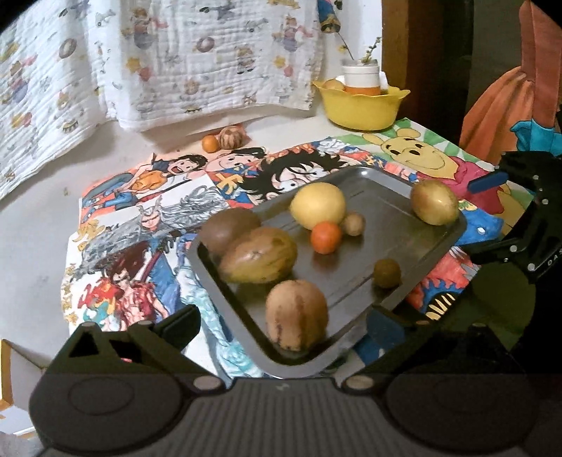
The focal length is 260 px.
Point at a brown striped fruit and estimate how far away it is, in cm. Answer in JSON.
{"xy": [295, 305], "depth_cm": 17.4}
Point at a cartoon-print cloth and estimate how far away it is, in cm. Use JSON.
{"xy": [131, 56], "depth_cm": 28.4}
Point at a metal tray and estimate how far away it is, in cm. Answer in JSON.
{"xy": [395, 233], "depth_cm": 29.0}
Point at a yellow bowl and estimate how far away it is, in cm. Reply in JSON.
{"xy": [360, 111], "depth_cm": 47.6}
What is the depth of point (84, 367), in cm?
5.2
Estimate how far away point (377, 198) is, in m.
0.344
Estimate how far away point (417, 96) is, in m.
0.555
